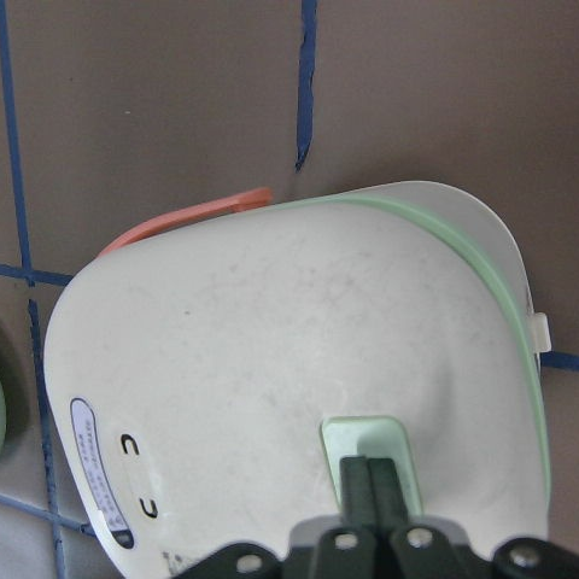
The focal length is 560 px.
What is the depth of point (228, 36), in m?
0.352
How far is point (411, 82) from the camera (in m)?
0.321
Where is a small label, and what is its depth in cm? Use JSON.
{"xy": [83, 419], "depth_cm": 21.2}
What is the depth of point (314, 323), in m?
0.165
